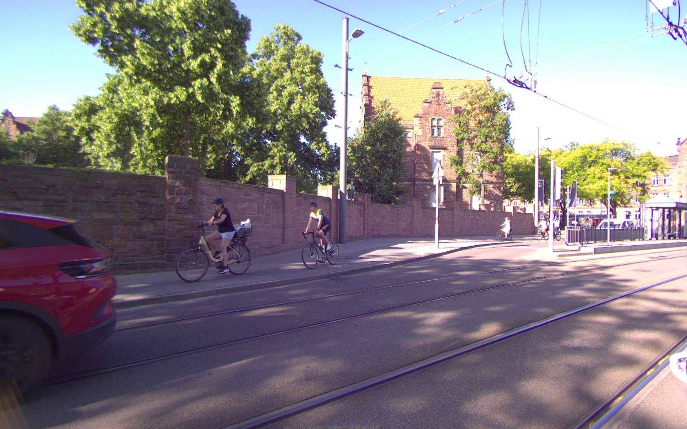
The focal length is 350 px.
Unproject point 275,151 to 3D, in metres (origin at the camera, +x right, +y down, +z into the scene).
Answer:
(-6.28, -5.61, 31.32)

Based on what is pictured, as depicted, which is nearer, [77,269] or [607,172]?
[77,269]

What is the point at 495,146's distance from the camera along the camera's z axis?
119 ft

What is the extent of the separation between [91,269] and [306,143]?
99.6 feet

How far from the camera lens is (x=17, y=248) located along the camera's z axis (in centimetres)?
296

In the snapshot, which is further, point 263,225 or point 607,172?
point 607,172

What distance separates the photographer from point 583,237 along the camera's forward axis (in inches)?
823

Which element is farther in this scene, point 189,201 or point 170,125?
point 170,125

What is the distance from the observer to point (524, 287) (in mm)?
7728

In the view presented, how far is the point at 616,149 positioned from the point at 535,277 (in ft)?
176

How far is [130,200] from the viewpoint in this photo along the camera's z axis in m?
8.39

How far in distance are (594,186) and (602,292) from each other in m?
47.9

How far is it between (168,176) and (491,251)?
42.9 feet

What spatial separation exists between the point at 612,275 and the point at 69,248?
11.9 m

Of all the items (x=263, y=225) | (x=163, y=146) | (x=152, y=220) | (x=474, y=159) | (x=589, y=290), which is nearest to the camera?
(x=589, y=290)

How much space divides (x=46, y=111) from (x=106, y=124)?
62973mm

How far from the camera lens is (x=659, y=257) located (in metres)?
14.2

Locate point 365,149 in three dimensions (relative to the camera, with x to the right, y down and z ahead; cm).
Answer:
(151, -494, 2689)

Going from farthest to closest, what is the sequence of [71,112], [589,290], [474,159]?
[474,159] → [71,112] → [589,290]

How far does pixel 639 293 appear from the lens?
7.36m

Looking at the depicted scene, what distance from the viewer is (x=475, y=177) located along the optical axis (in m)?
44.4

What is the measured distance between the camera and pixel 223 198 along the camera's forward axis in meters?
8.38

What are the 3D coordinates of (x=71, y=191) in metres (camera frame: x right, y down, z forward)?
(-6.04, -0.54, 7.74)
